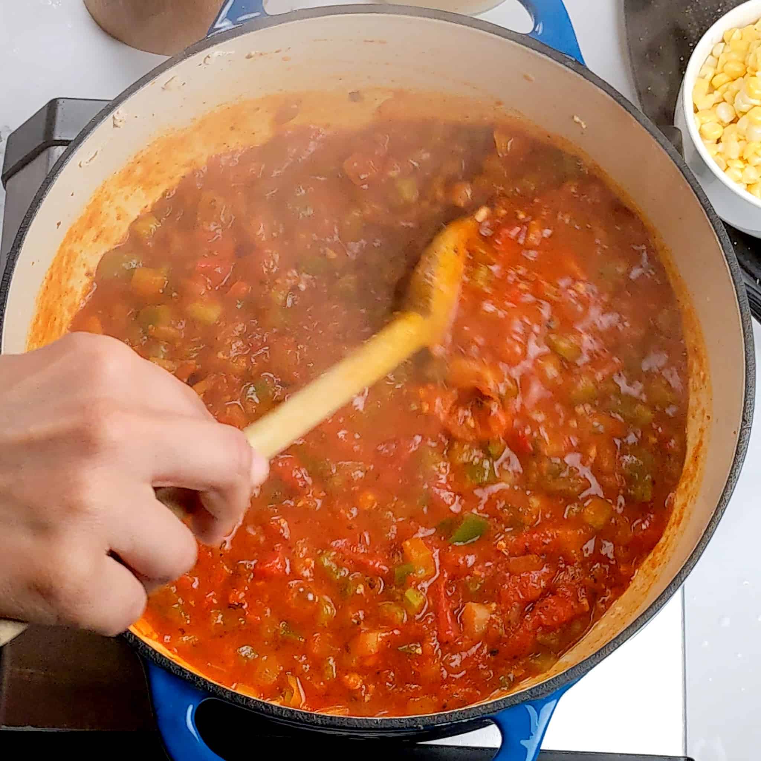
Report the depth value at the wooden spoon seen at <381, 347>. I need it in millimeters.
448 millimeters
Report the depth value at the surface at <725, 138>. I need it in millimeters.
480 millimeters
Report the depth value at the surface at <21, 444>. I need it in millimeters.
313 millimeters
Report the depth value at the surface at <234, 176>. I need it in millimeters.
495 millimeters
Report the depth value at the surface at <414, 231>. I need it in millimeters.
488 millimeters
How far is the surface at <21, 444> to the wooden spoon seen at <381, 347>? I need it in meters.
0.164 meters
